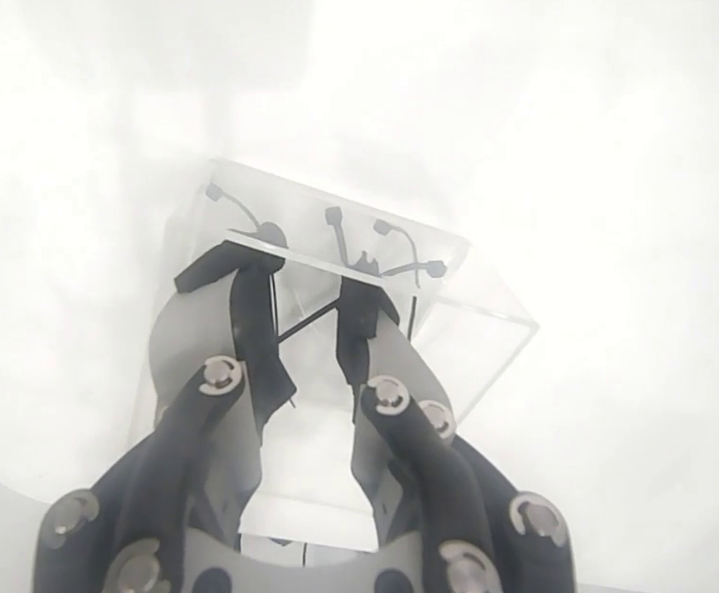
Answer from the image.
<question>What's the as-the-crow-flies distance from point [137, 36] to point [64, 367]?
A: 20.5 centimeters B: 8.0 centimeters C: 12.8 centimeters</question>
<answer>C</answer>
<question>what depth is point [113, 383] at
A: 16.7 centimeters B: 8.2 centimeters C: 4.1 centimeters</question>
<answer>A</answer>
<question>Is distance camera to point [64, 367] smaller than 7 centimeters?
A: No B: Yes</question>
<answer>A</answer>
<question>Point [8, 419] further away than point [137, 36]?
A: No B: Yes</question>
<answer>B</answer>
<question>the depth at point [573, 436]?
A: 21.9 centimeters B: 83.3 centimeters C: 11.2 centimeters D: 42.7 centimeters</question>
<answer>A</answer>
<question>How far away does point [437, 28] sit from the point where this was shot?
A: 7.8 centimeters B: 11.4 centimeters</question>
<answer>B</answer>
